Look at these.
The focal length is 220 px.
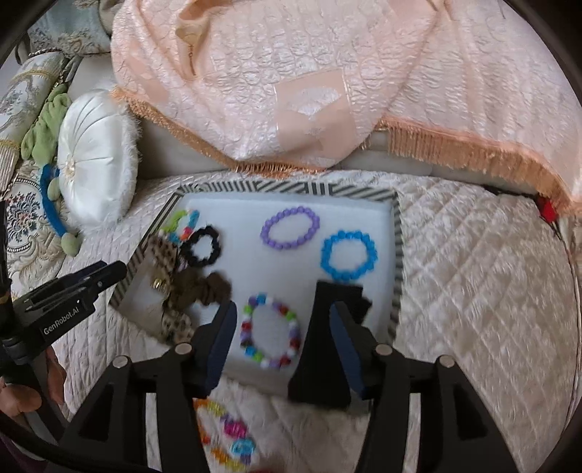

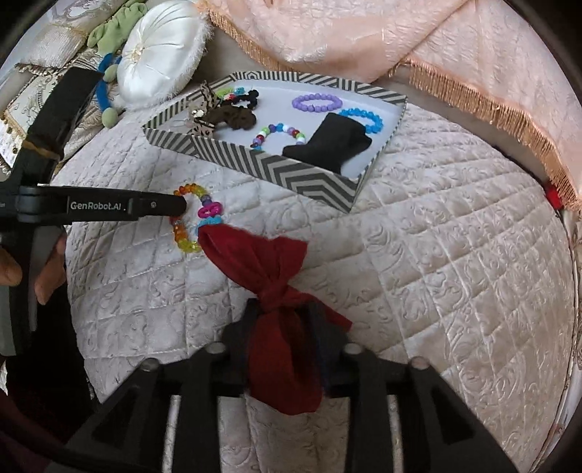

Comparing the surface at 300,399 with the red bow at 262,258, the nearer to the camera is the surface at 300,399.
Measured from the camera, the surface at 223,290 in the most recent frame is 14.3 cm away.
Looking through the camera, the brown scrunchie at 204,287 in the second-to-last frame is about 22.5 cm away.
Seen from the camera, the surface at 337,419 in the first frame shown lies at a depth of 14.4 cm.
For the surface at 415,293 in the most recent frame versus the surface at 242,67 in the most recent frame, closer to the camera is the surface at 415,293 in the most recent frame.
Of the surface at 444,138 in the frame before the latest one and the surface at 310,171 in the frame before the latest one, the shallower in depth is the surface at 444,138 in the frame before the latest one.
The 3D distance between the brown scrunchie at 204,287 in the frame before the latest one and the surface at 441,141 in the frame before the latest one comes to 33.7 cm.
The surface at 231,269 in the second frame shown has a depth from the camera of 12.6 cm.
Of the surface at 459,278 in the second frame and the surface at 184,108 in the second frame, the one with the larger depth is the surface at 184,108 in the second frame.
